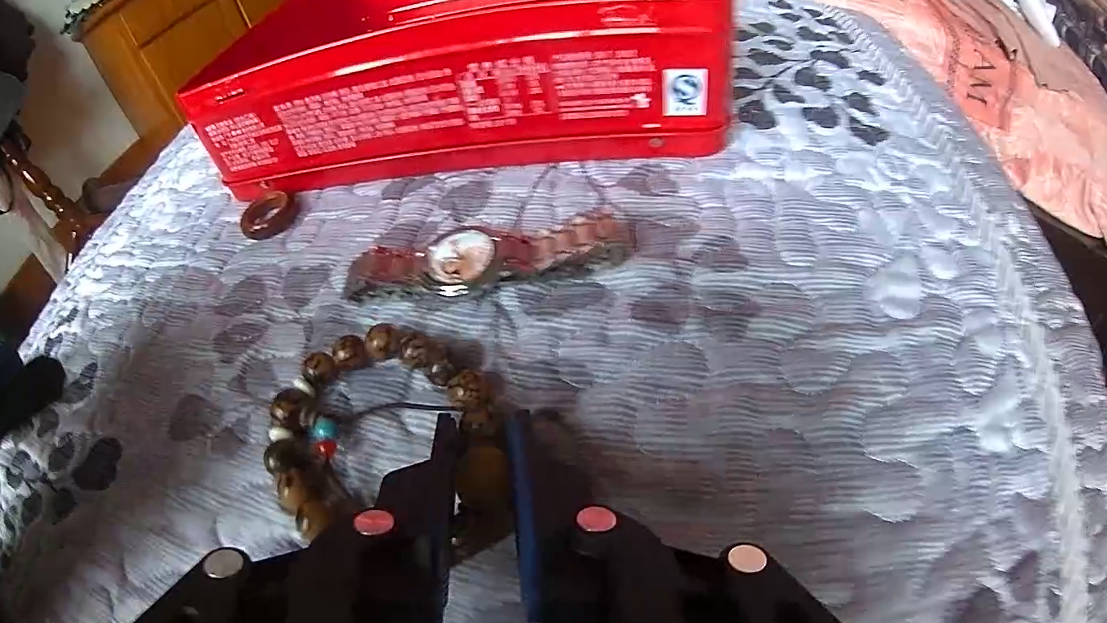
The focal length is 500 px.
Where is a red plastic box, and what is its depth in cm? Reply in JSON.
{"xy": [568, 38], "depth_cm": 15.3}
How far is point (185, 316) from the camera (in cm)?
19.2
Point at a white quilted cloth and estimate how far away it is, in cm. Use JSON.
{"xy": [840, 360], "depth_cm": 11.6}
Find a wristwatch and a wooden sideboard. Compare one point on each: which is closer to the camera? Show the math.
Wristwatch: pixel (470, 258), depth ~ 16.3 cm
Wooden sideboard: pixel (176, 19), depth ~ 113.0 cm
Compare the depths: 16.3 < 113.0
Closer to the camera: wristwatch
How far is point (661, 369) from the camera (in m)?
0.130
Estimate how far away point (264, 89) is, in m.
0.181
